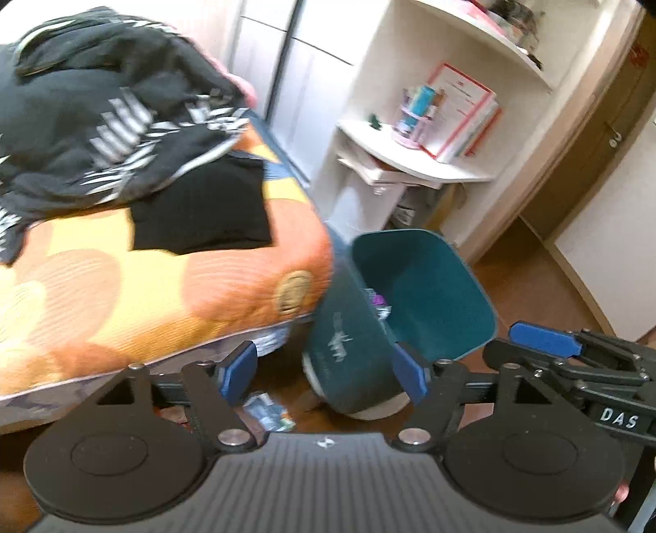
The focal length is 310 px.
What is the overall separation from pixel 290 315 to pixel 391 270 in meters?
0.21

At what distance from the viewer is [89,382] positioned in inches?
12.39

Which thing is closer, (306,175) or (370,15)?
(370,15)

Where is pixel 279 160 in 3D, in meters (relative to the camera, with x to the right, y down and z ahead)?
(-0.098, -0.235, 0.610)

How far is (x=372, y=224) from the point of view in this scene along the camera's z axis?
1009mm

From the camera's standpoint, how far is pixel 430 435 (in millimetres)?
60

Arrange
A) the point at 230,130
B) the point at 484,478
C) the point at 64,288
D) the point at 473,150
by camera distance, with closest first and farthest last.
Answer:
1. the point at 484,478
2. the point at 64,288
3. the point at 230,130
4. the point at 473,150

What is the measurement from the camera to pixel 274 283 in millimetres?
452

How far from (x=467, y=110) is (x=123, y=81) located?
2.807 ft

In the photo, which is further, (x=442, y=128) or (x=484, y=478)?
(x=442, y=128)

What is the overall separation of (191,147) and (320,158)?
0.55 m

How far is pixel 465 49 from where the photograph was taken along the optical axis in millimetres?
721

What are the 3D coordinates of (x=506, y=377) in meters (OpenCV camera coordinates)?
(0.057, 0.034, 0.081)

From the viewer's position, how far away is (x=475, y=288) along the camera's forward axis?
18.78 inches

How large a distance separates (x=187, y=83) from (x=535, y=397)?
24.08 inches

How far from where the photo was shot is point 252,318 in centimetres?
44.5

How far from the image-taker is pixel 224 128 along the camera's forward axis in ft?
1.60

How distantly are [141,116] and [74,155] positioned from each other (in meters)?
0.14

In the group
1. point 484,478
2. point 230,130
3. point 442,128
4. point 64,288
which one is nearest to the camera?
point 484,478

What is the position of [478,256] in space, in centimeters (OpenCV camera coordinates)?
(65.8, -6.8, 120.8)

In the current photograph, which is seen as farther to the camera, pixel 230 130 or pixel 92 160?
pixel 230 130

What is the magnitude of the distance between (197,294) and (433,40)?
2.931ft

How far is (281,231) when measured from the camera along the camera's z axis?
1.601 ft
